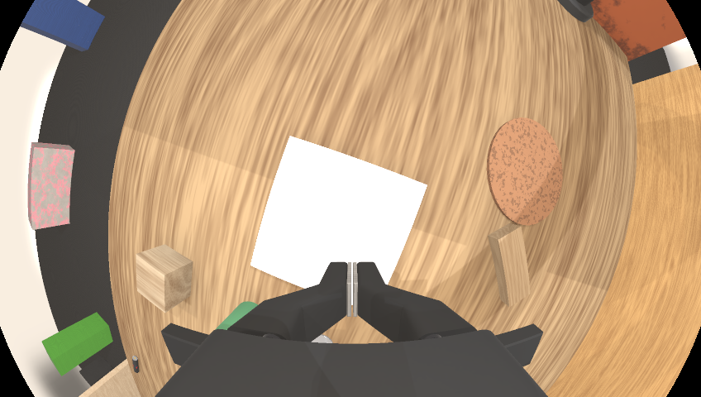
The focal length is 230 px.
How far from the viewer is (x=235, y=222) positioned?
16.9cm

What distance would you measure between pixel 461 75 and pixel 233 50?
198mm

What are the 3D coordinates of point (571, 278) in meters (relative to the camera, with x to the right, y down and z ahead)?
(0.244, 0.088, 0.162)

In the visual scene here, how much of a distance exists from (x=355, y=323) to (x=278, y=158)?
14.4cm

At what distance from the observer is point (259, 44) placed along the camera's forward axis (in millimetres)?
159

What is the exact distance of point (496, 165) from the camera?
0.510 ft

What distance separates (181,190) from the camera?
0.17m

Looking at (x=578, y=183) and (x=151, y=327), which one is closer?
(x=578, y=183)

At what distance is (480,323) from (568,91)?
0.840 ft

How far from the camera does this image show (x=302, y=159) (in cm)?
15.8

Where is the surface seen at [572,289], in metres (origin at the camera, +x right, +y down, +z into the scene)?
(0.252, 0.103, 0.163)

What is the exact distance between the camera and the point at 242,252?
171 mm

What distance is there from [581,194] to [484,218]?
0.14 m

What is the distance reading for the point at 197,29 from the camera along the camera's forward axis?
0.16 m

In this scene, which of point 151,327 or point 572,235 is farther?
point 151,327

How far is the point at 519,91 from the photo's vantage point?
0.505ft
